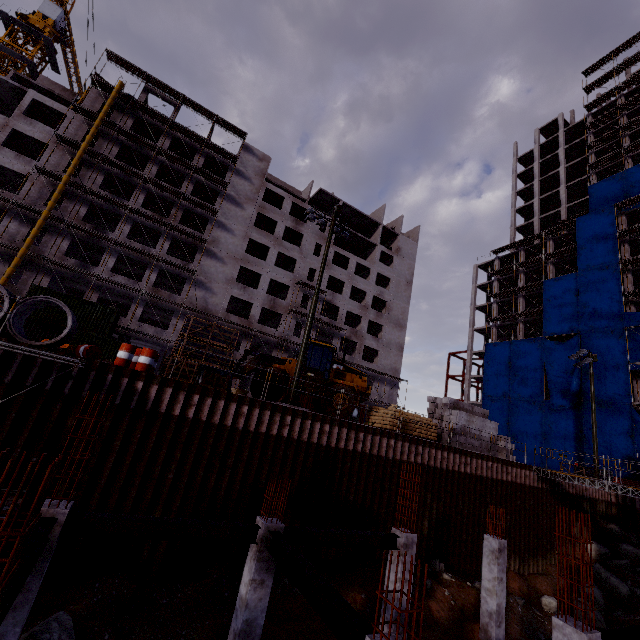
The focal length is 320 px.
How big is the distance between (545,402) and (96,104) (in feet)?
199

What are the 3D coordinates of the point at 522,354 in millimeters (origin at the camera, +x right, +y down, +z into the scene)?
(26776, 4562, 42312)

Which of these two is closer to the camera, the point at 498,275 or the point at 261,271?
the point at 261,271

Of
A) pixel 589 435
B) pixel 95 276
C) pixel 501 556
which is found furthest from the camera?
pixel 589 435

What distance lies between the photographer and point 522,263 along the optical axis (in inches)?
1863

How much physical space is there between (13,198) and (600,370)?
5984 centimetres

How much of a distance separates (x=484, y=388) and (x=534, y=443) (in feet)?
30.5

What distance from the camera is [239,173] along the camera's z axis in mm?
41312

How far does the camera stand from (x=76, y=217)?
104ft

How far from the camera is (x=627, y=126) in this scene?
4519 cm

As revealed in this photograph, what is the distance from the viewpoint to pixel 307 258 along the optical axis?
44156 mm

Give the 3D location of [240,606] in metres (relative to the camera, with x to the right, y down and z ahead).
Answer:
(-2.01, 7.25, 8.10)

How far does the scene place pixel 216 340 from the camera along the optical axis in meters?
13.9

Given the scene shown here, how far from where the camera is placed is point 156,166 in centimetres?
3638

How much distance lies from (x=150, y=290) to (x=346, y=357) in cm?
2546

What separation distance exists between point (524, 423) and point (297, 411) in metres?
37.1

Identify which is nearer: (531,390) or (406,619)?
(406,619)

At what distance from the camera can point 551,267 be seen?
4466 centimetres

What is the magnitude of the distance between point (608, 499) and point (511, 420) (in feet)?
48.7

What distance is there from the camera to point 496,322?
4950 centimetres

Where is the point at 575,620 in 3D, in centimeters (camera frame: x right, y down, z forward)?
(521, 612, 652)

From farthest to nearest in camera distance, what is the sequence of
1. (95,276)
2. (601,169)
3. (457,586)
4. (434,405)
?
(601,169) > (95,276) > (434,405) > (457,586)

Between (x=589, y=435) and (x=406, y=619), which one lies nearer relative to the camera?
(x=406, y=619)
